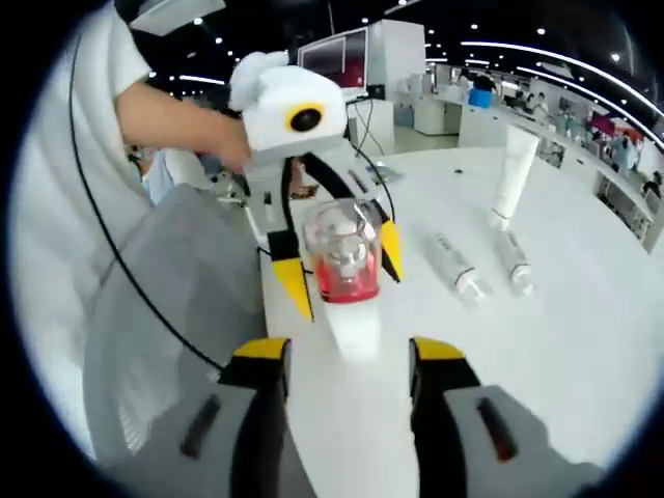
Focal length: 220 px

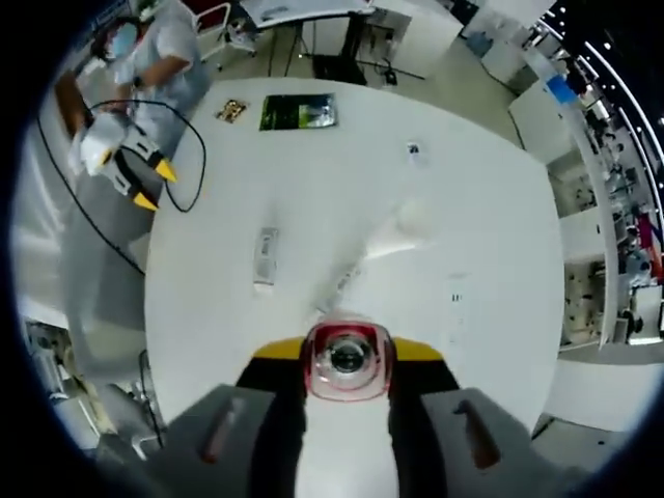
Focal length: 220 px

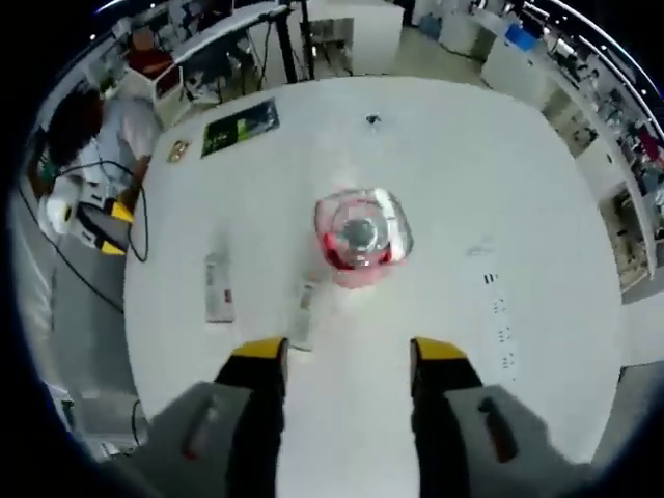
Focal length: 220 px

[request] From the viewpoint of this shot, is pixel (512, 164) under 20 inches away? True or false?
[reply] true
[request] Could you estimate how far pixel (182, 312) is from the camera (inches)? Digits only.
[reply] 8.8
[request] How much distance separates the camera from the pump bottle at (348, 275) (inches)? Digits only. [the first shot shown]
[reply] 5.1
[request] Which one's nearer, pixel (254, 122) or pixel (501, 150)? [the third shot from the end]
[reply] pixel (254, 122)
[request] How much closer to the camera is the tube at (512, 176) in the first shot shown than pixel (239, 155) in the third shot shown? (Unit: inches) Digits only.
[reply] 2.0
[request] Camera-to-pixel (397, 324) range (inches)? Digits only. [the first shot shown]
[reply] 9.0
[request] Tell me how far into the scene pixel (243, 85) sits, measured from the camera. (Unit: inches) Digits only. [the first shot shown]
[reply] 4.2
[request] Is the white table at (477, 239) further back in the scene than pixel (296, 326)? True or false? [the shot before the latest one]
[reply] true
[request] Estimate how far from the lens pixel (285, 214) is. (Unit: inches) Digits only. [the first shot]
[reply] 6.0
